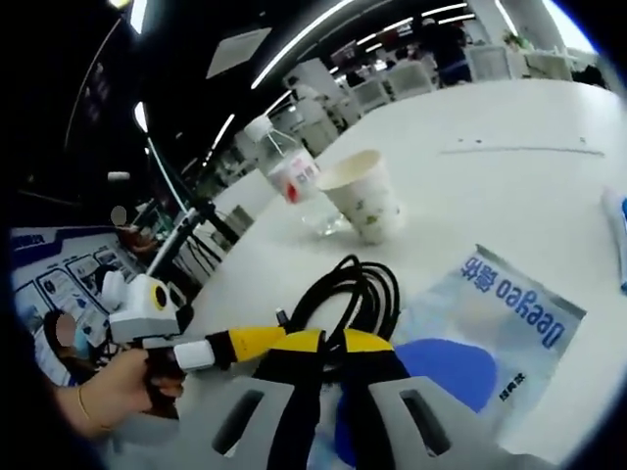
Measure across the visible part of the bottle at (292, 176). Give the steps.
True span ≈ 5.8 cm
Opposite edges: (276, 190), (313, 159)
Span in pixels = √((313 − 276)² + (190 − 159)²) = 48 px
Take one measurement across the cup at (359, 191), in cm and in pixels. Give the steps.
True span ≈ 9.6 cm
Opposite edges: (344, 160), (385, 240)
Span in pixels = √((385 − 344)² + (240 − 160)²) = 90 px
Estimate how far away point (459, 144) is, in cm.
25.2
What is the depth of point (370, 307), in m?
0.155
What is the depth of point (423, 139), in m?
0.331
